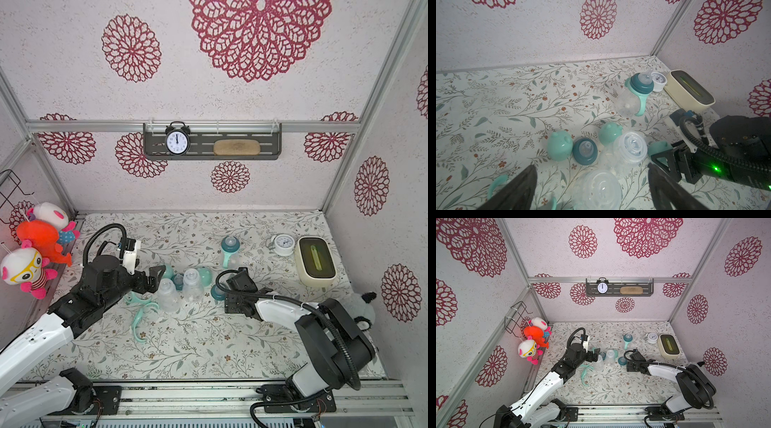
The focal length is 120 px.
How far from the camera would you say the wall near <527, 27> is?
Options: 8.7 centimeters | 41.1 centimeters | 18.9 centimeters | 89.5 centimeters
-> 41.1 centimeters
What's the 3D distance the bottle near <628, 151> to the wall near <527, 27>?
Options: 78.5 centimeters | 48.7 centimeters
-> 48.7 centimeters
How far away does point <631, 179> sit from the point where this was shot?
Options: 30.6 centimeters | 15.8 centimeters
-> 30.6 centimeters
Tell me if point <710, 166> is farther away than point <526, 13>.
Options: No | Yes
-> No
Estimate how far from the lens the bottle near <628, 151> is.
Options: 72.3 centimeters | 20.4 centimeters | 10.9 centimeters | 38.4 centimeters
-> 20.4 centimeters
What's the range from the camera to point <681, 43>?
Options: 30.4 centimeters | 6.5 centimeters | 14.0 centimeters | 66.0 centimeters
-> 66.0 centimeters
